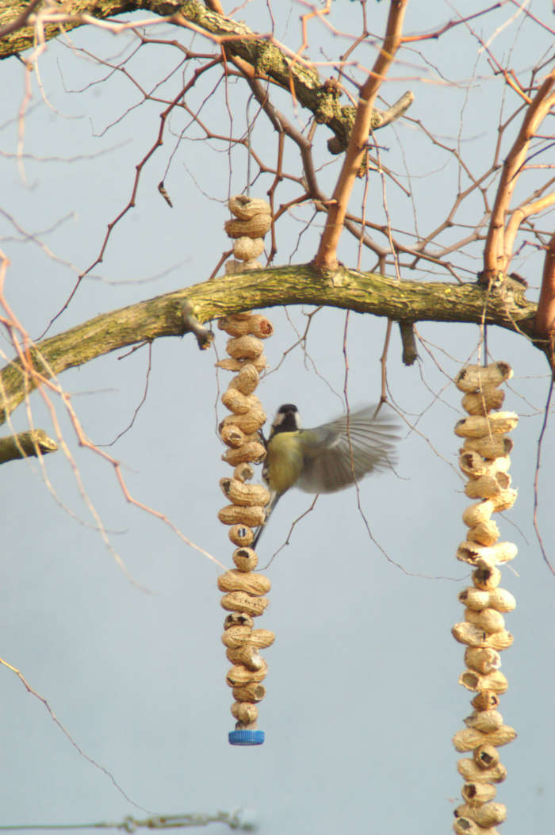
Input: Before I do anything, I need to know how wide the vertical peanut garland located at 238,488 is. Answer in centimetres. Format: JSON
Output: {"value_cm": 4}
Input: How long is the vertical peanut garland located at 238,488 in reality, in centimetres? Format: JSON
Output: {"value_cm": 43}
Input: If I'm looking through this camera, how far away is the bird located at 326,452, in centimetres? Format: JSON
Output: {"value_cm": 125}
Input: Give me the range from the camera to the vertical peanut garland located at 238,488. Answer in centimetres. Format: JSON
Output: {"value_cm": 112}
